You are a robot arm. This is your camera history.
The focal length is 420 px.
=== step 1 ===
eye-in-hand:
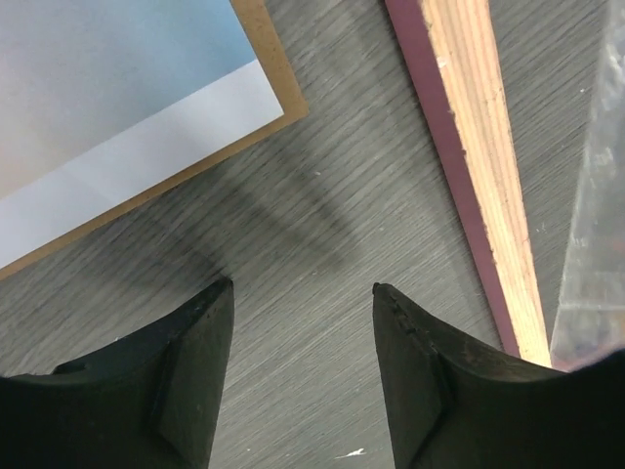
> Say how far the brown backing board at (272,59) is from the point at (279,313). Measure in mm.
My estimate is 98 mm.
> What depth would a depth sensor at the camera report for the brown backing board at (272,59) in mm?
102 mm from the camera.
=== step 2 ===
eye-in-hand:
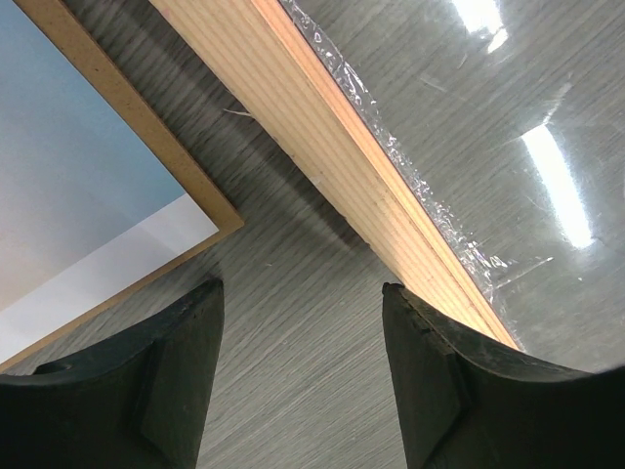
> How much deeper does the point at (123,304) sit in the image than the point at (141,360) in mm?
By about 66 mm.
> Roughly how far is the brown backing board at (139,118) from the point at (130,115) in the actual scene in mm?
Looks like 2 mm.
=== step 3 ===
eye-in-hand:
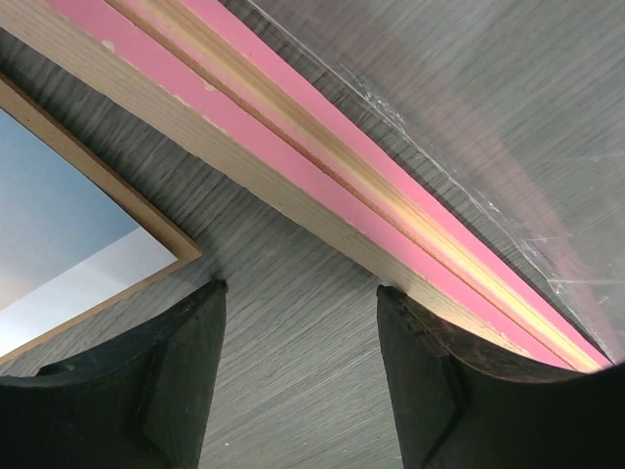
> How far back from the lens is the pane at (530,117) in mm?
The depth is 114 mm.
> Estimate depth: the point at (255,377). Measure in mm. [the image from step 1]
About 188 mm.
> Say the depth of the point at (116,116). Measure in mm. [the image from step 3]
Somewhere near 102 mm.
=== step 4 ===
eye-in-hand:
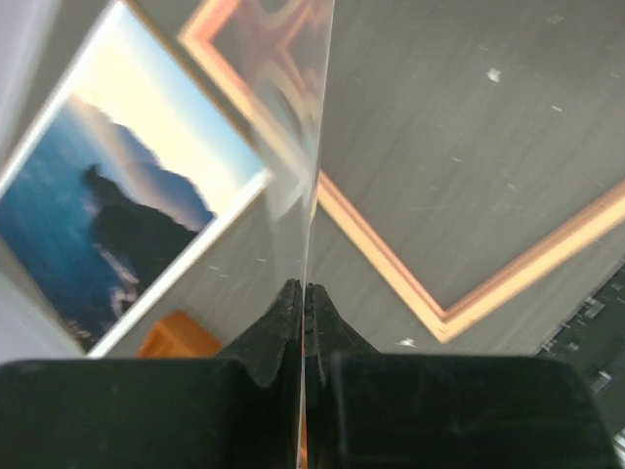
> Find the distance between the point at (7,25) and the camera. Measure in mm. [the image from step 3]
It's roughly 81 mm from the lens.
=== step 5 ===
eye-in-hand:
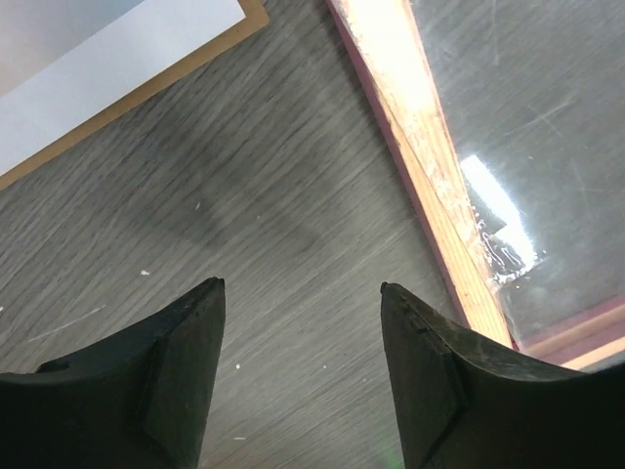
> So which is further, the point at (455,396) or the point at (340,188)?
The point at (340,188) is the farther one.
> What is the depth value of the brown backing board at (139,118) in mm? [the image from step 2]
I'd estimate 106 mm.
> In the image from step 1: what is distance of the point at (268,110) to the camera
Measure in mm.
It's about 109 mm away.
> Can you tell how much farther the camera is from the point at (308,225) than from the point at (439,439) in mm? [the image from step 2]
Depth difference is 57 mm.
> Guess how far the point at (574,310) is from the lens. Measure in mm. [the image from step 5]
Roughly 236 mm from the viewpoint.
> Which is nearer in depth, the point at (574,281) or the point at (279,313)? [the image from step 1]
That would be the point at (279,313).
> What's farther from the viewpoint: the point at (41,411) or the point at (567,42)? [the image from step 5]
Probably the point at (567,42).
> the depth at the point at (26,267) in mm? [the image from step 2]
Somewhere near 123 mm.
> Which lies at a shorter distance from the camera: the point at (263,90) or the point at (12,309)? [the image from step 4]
The point at (263,90), it seems.
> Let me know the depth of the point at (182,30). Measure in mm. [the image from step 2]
It's roughly 89 mm from the lens.
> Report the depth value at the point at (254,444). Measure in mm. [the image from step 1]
Approximately 226 mm.
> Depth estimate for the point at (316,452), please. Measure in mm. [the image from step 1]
About 257 mm from the camera.
